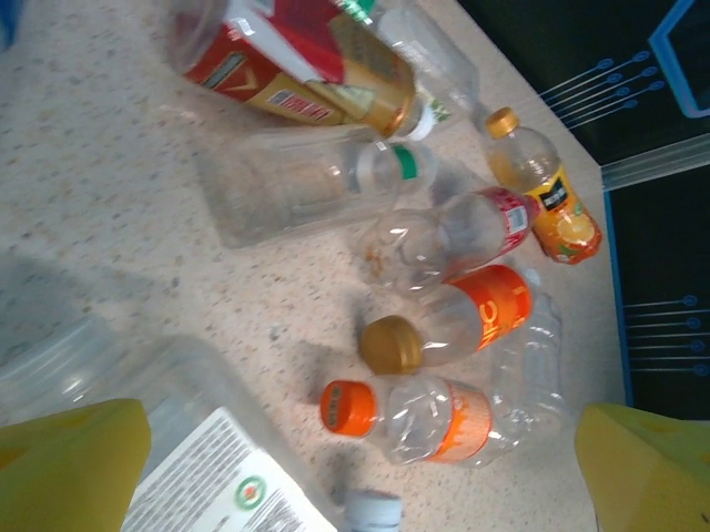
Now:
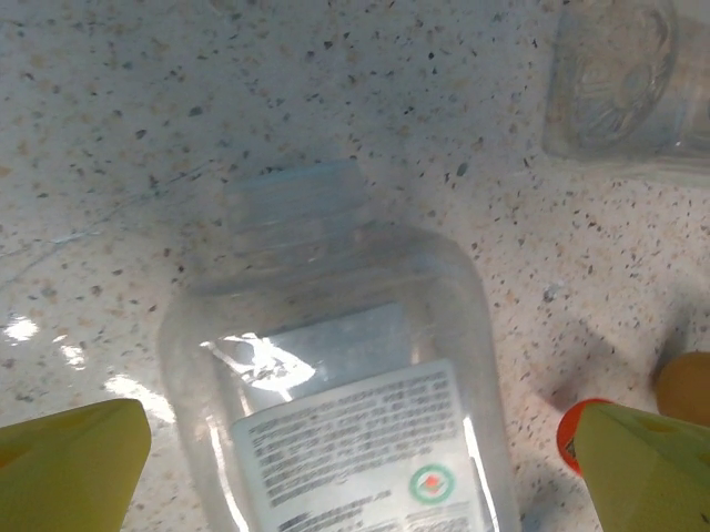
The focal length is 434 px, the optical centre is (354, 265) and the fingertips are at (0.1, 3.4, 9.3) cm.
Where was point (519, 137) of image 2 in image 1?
[205, 246]
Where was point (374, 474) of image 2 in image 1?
[209, 512]
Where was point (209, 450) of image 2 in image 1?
out of view
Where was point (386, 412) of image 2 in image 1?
[197, 465]
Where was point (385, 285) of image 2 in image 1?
[156, 387]
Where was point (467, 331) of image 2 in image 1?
[226, 385]
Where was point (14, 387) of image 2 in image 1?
out of view
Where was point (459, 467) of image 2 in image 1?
[262, 469]
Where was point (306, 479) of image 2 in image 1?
out of view
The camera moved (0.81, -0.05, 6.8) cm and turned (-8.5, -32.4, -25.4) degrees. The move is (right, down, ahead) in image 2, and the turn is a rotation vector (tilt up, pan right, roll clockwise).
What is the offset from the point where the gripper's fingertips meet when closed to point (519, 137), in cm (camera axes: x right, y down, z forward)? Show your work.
Match in image 1: (205, 246)
Lens distortion: small
Corrected for the turn = (205, 246) rotated by (8.5, 32.4, 25.4) degrees = (487, 174)
Parallax in y = 174 - 137 = 37 px
Pixels from centre = 174 - 265 = -91 px
Depth = (focal length * move down - pixels from centre * move ahead) / parallax = (434 * (-0.05) - (-91) * 6.8) / 37 = (-21.7 - (-618.8)) / 37 = 597.1 / 37 = 16.1 cm
Right of the camera = (x - centre x) * depth / focal length = (519 - 354) * 16.1 / 434 = 6.1 cm
Down from the camera = (y - centre y) * depth / focal length = (137 - 265) * 16.1 / 434 = -4.7 cm
From the fingertips = (right, down, depth) - fingertips = (6.1, -4.7, 16.1) - (0.1, 3.4, 9.3) = (6.0, -8.1, 6.8) cm
Would the fingertips close on that exact spot? no
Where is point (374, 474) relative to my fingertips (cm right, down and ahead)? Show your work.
Match in image 1: (209, 512)
Lens distortion: small
Corrected for the turn = (209, 512) rotated by (8.5, 32.4, 25.4) degrees = (388, 396)
Parallax in y = 396 - 474 = -78 px
Pixels from centre = 396 - 265 = 131 px
Depth = (focal length * move down - pixels from centre * move ahead) / parallax = (434 * (-0.05) - 131 * 6.8) / (-78) = (-21.7 - 890.8) / (-78) = -912.5 / (-78) = 11.7 cm
Right of the camera = (x - centre x) * depth / focal length = (374 - 354) * 11.7 / 434 = 0.5 cm
Down from the camera = (y - centre y) * depth / focal length = (474 - 265) * 11.7 / 434 = 5.6 cm
From the fingertips = (right, down, depth) - fingertips = (0.5, 5.6, 11.7) - (0.1, 3.4, 9.3) = (0.4, 2.2, 2.4) cm
Would the fingertips close on that exact spot? no
